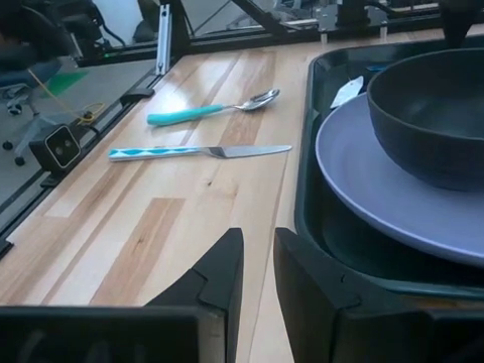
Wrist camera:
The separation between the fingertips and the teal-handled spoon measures 0.401 m.
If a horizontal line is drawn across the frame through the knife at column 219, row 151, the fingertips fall below it.
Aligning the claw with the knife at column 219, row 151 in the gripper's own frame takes 0.019 m left and 0.048 m down.
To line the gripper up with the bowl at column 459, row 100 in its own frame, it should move 0.202 m right and 0.023 m up.
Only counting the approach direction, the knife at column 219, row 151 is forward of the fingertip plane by 0.291 m.
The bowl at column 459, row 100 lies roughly 0.292 m from the fingertips.
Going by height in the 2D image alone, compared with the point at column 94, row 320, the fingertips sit higher.
